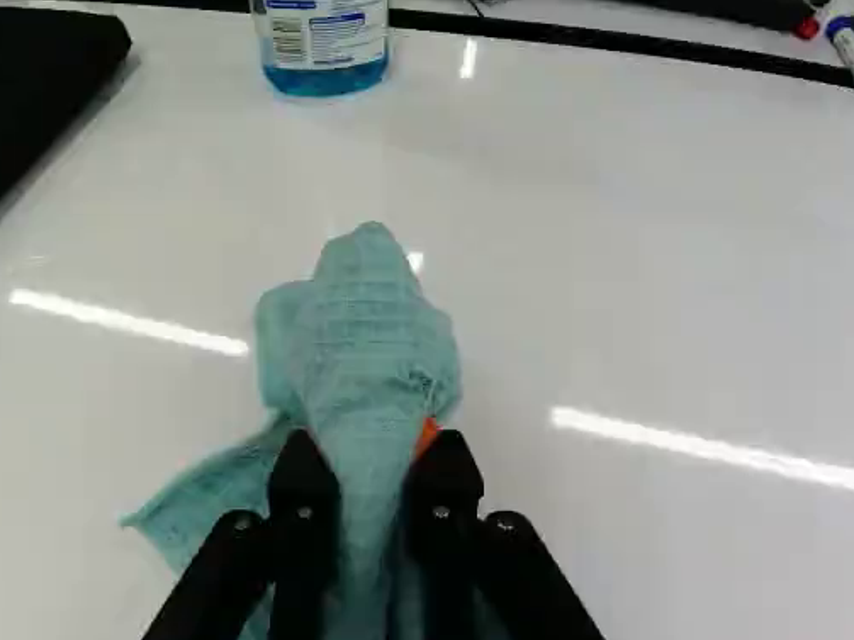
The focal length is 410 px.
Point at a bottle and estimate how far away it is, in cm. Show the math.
Pixel: (320, 5)
Opposite edges: (252, 12), (387, 12)
Size in the image = 387 − 252 = 135 px
Actual size ≈ 10.4 cm
Distance from the camera = focal length × actual size / size in the image = 410 × 10.4 / 135 = 31.6 cm
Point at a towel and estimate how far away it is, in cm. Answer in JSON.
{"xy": [359, 338], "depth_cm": 16.6}
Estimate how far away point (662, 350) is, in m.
0.230
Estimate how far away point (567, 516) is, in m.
0.187
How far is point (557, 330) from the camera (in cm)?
23.7
